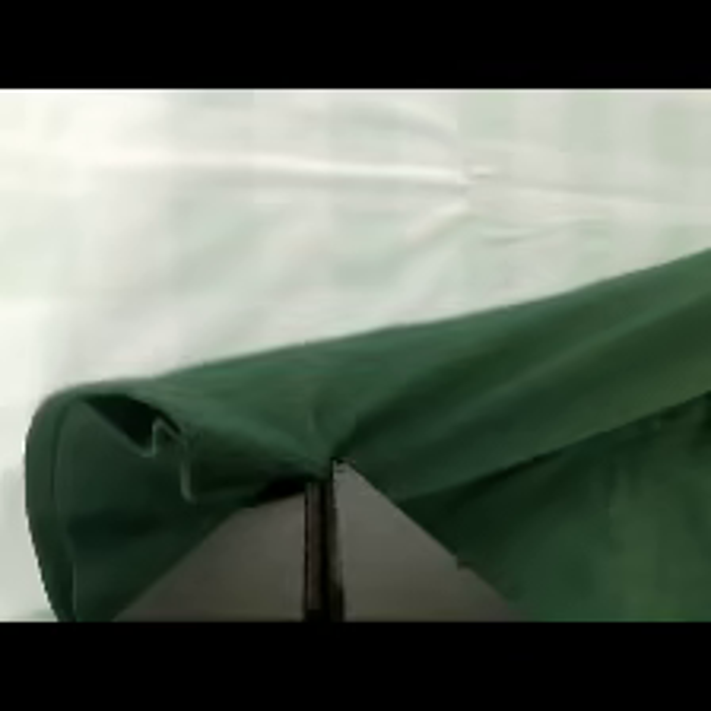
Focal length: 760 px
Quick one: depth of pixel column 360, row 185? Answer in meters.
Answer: The camera is 0.352 m from pixel column 360, row 185.
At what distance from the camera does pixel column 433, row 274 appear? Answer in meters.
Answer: About 0.374 m from the camera.
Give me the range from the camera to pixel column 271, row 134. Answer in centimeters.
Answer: Around 33.0 cm.
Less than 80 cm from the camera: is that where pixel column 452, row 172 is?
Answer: yes
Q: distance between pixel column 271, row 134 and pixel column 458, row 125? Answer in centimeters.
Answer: About 10.4 cm, straight-line.
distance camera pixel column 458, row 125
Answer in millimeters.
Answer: About 379 mm from the camera.
